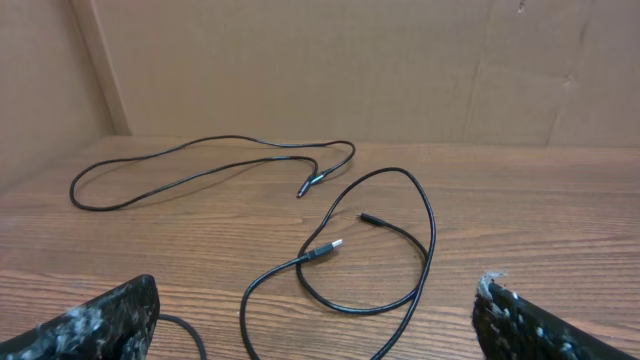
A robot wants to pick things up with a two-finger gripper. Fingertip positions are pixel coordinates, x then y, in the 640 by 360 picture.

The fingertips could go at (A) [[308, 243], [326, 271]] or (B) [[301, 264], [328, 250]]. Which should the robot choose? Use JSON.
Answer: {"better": "A", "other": "too_narrow"}

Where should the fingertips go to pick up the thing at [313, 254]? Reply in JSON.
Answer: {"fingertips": [[307, 247], [322, 267]]}

